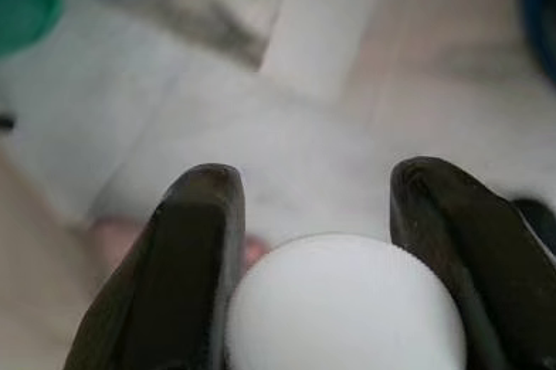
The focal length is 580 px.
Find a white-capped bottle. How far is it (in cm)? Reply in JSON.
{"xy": [345, 346], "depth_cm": 6.3}
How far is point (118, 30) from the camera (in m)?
0.814
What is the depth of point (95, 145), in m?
0.813
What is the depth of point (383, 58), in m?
0.673
